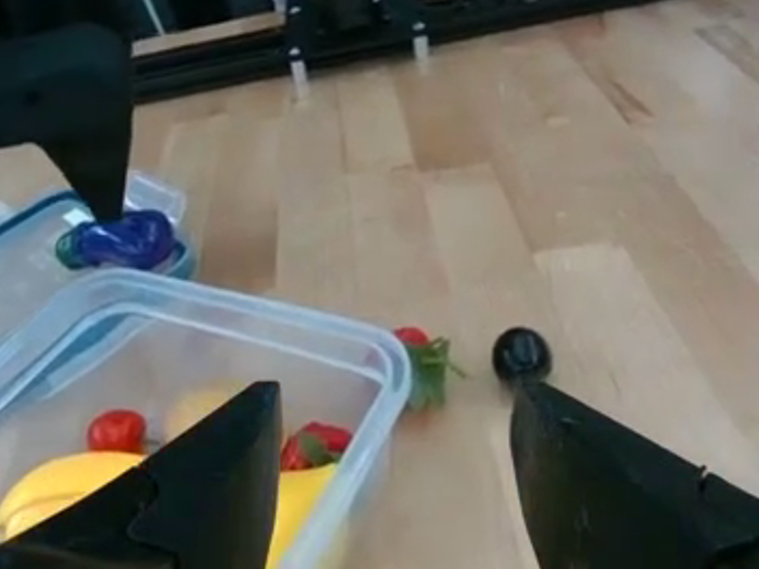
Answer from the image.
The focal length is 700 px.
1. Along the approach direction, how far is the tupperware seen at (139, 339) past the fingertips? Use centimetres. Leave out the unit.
23.9
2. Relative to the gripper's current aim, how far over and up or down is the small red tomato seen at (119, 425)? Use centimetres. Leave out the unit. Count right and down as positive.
[-10.7, 10.5]
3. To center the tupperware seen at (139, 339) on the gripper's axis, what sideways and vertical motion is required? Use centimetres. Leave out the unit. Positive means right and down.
[-11.5, 9.3]
